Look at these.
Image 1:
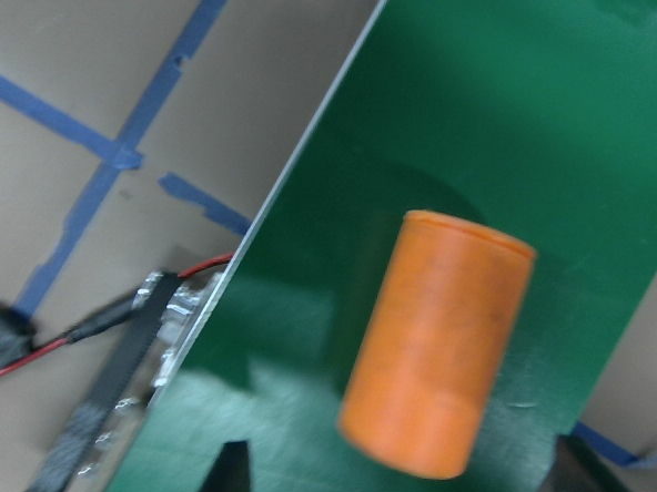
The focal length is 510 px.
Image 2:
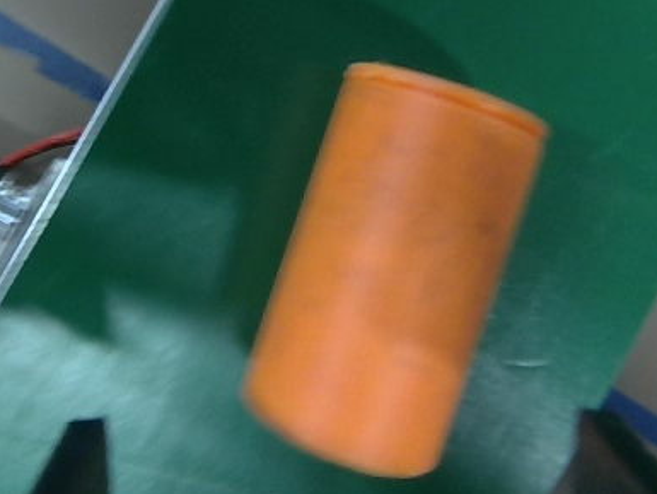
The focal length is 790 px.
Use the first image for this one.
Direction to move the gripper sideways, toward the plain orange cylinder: right.
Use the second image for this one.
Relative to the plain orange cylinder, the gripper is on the left.
